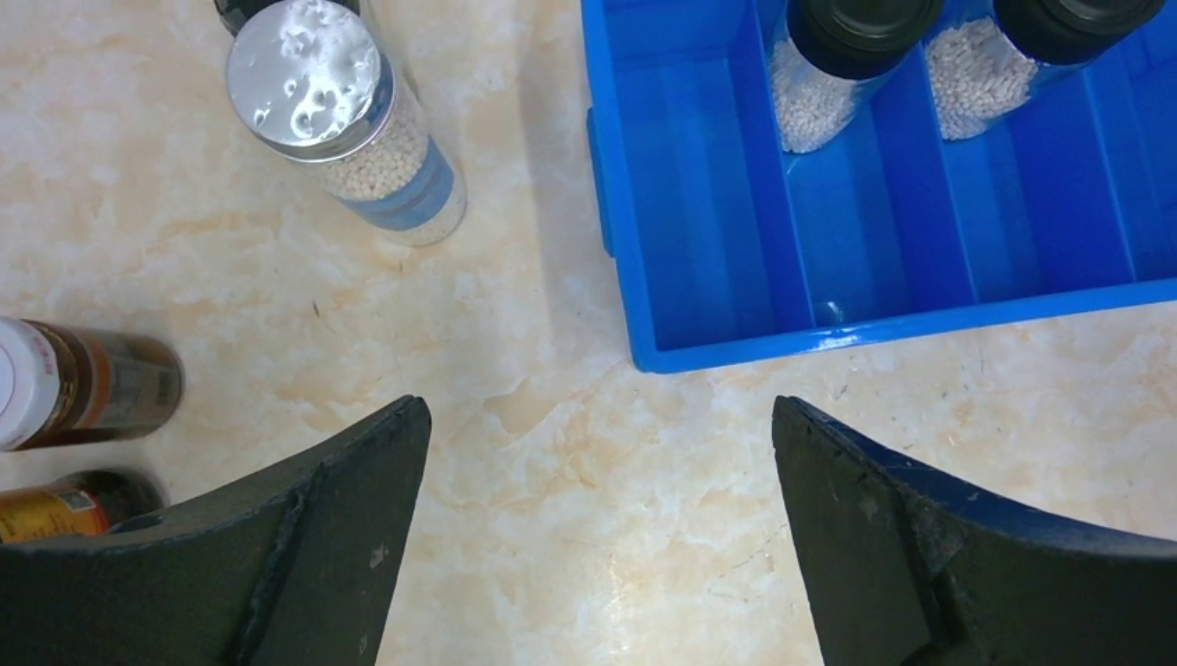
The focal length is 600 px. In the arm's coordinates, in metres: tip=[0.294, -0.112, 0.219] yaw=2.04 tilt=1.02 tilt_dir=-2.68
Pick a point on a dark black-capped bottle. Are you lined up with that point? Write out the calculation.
Dark black-capped bottle: pixel (79, 505)
Where the gripper would land, going straight down: (593, 419)
Offset right in the picture ~ -0.251 m
Offset up in the picture ~ -0.042 m
Picture right, in the arm's axes = (cos(yaw), sin(yaw)) = (cos(2.04), sin(2.04)) = (-0.452, 0.892)
Picture up, in the arm's axes = (-sin(yaw), cos(yaw)) = (-0.892, -0.452)
Move = offset right * picture right + offset up * picture up = -0.251 * (-0.452, 0.892) + (-0.042) * (-0.892, -0.452) = (0.151, -0.205) m
Target = tip + move = (0.294, -0.112) + (0.151, -0.205) = (0.445, -0.317) m
Length of the move = sqrt(0.151**2 + (-0.205)**2) = 0.255 m
Lined up (within 0.02 m)? 0.255 >= 0.02, so no
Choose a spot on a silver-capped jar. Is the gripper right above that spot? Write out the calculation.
Silver-capped jar: pixel (325, 104)
Where the gripper would land, going straight down: (593, 419)
Offset right in the picture ~ -0.096 m
Offset up in the picture ~ 0.109 m
Picture right, in the arm's axes = (cos(yaw), sin(yaw)) = (cos(2.04), sin(2.04)) = (-0.452, 0.892)
Picture up, in the arm's axes = (-sin(yaw), cos(yaw)) = (-0.892, -0.452)
Move = offset right * picture right + offset up * picture up = -0.096 * (-0.452, 0.892) + 0.109 * (-0.892, -0.452) = (-0.054, -0.135) m
Target = tip + move = (0.294, -0.112) + (-0.054, -0.135) = (0.240, -0.247) m
Length of the move = sqrt((-0.054)**2 + (-0.135)**2) = 0.145 m
Lined up (within 0.02 m)? 0.145 >= 0.02, so no
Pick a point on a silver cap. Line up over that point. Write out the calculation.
Silver cap: pixel (308, 72)
Where the gripper would land, going straight down: (593, 419)
Offset right in the picture ~ -0.103 m
Offset up in the picture ~ 0.120 m
Picture right, in the arm's axes = (cos(yaw), sin(yaw)) = (cos(2.04), sin(2.04)) = (-0.452, 0.892)
Picture up, in the arm's axes = (-sin(yaw), cos(yaw)) = (-0.892, -0.452)
Move = offset right * picture right + offset up * picture up = -0.103 * (-0.452, 0.892) + 0.120 * (-0.892, -0.452) = (-0.060, -0.146) m
Target = tip + move = (0.294, -0.112) + (-0.060, -0.146) = (0.234, -0.258) m
Length of the move = sqrt((-0.060)**2 + (-0.146)**2) = 0.158 m
Lined up to begin with (within 0.02 m)? 0.158 >= 0.02, so no
